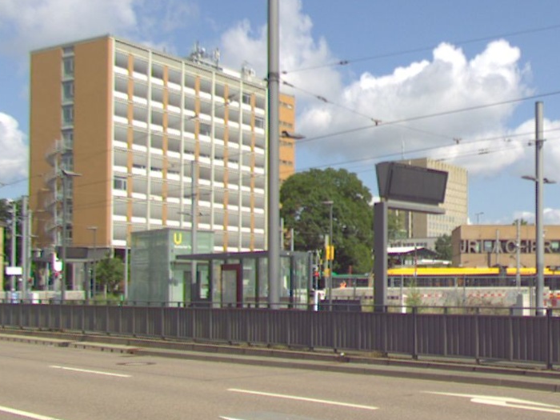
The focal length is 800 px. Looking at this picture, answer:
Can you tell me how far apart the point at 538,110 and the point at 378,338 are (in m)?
12.7

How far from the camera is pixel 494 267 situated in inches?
2886

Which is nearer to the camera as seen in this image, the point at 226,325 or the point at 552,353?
the point at 552,353

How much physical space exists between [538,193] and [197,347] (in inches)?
459

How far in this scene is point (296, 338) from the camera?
1638 cm

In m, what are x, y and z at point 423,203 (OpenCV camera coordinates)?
(2.84, -0.14, 15.59)

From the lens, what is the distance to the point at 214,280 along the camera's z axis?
38635mm

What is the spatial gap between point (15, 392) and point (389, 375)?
5.58 m

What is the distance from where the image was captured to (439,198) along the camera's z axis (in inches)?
619

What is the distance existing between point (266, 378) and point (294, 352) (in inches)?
117

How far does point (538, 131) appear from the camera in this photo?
24.2 meters

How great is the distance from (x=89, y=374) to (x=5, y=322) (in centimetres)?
1484

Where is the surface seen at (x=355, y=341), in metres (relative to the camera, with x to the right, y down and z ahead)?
(1.44, 2.39, 15.01)

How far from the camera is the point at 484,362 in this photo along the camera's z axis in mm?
12692

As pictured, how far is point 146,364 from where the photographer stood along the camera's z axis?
16.9m

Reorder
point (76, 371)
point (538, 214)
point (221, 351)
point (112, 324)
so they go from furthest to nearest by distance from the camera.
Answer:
point (538, 214)
point (112, 324)
point (221, 351)
point (76, 371)

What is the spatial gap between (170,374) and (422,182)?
19.0ft

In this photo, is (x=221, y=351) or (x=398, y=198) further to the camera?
(x=221, y=351)

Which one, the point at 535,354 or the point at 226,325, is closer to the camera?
the point at 535,354

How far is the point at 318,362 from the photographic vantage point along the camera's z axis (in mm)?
15044

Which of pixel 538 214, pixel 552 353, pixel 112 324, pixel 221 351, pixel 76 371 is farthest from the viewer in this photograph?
pixel 538 214

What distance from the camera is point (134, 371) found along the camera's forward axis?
15.0 m

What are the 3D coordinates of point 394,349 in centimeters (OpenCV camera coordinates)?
(205, 243, 1421)
